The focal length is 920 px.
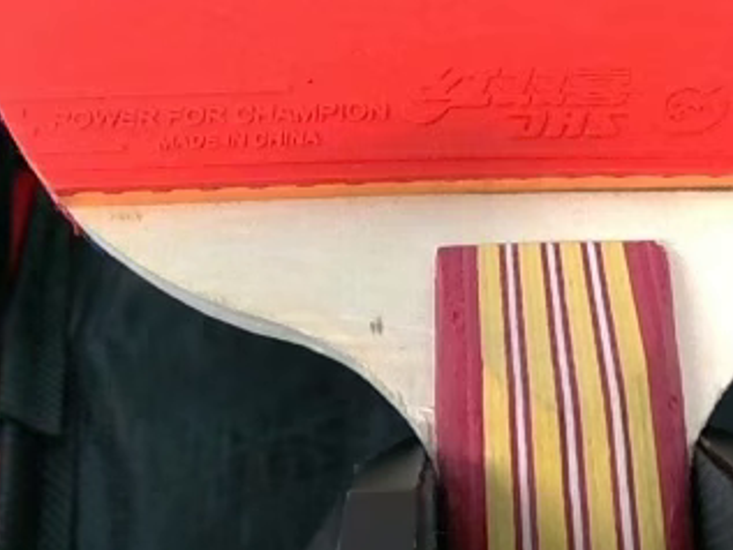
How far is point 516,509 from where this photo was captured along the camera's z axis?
0.260 ft

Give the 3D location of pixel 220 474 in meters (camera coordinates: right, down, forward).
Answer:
(-0.020, 0.028, 0.128)

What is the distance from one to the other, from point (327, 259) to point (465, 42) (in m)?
0.031

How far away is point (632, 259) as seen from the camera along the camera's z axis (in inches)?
3.83

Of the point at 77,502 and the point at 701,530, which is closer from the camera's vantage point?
the point at 701,530

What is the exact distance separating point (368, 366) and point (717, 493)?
1.49 inches

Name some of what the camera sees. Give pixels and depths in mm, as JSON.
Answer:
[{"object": "striped wooden handle", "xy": [556, 523], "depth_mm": 78}]

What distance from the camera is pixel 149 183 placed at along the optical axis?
11.2cm

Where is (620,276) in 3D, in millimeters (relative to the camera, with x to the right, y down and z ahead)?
(27, 0, 96)

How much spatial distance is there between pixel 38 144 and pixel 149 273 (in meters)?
0.022

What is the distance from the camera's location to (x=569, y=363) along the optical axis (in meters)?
0.088

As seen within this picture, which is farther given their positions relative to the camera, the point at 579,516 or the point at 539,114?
the point at 539,114

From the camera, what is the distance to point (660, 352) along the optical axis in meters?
0.089

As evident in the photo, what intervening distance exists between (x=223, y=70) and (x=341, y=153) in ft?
0.059

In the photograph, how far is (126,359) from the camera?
14.0 cm

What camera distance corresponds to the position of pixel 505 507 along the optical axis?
0.261ft

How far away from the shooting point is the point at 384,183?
108 millimetres
